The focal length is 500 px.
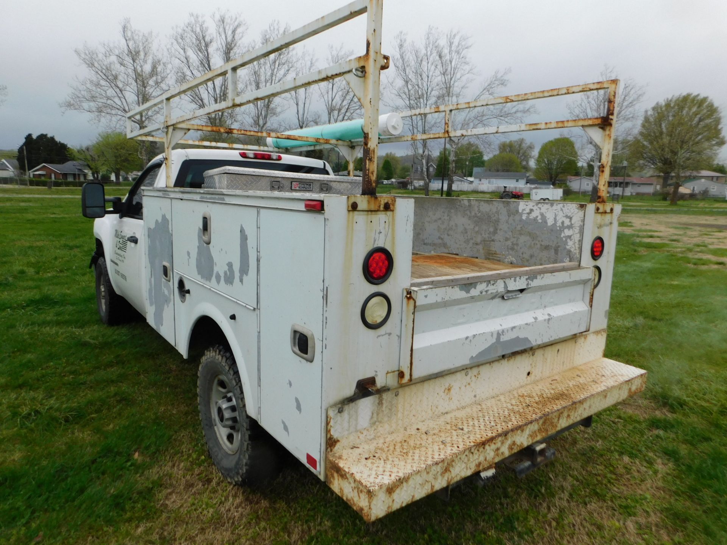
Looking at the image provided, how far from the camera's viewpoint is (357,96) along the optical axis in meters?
1.98

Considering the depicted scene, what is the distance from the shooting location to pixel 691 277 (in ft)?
29.4

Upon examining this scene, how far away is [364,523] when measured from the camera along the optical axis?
258 centimetres

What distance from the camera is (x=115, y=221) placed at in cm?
489

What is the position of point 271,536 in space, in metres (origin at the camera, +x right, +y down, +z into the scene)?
(-0.45, 1.30, 2.49)

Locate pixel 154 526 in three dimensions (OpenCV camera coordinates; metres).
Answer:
(-1.06, 1.29, 2.56)

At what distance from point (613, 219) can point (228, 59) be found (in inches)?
1081

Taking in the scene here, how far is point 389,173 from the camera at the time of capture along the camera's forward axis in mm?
48188

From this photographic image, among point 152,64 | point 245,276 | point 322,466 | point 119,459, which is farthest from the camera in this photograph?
point 152,64

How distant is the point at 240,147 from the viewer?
200 inches

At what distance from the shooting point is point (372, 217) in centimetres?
193

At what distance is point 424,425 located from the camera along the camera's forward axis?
2.21m

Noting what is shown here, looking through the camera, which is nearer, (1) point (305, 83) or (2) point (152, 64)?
(1) point (305, 83)

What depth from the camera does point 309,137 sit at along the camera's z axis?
422 cm

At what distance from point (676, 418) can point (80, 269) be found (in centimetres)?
916

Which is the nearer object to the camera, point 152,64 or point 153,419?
point 153,419

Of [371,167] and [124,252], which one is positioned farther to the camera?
[124,252]

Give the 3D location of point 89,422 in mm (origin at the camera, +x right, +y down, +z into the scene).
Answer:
(-1939, 1065, 3572)

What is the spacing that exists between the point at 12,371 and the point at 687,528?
198 inches

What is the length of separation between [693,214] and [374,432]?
3742 centimetres

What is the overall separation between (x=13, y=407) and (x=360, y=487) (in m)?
3.27

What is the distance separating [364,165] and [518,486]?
2.14 metres

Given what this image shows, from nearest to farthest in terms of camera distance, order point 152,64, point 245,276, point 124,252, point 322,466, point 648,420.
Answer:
1. point 322,466
2. point 245,276
3. point 648,420
4. point 124,252
5. point 152,64
